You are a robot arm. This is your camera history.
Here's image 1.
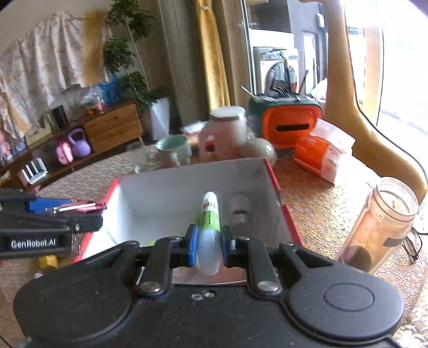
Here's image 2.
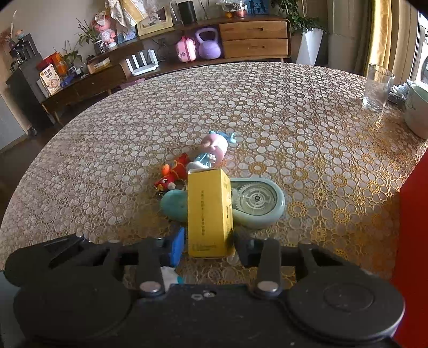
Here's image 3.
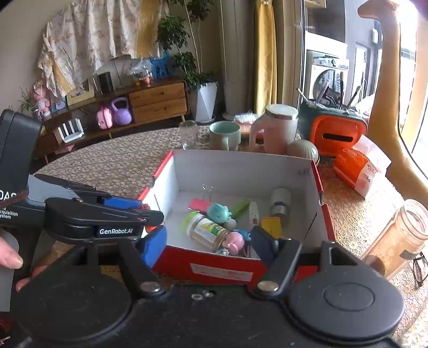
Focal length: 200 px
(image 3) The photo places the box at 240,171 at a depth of 14.9 in.
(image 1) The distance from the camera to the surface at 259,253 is 3.1 in.
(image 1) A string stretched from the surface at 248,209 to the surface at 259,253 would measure 10.2 in.
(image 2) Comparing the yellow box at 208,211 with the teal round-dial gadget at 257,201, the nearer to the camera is the yellow box.
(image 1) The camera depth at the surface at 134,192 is 14.1 in.
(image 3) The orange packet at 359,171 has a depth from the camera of 14.8 in.
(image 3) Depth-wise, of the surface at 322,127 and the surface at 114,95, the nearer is the surface at 322,127.
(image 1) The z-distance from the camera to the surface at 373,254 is 5.9 in.
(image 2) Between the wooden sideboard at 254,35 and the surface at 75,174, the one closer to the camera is the surface at 75,174.
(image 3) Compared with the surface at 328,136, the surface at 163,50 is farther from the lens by 41.7 in.
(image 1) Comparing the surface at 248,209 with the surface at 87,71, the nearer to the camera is the surface at 248,209.
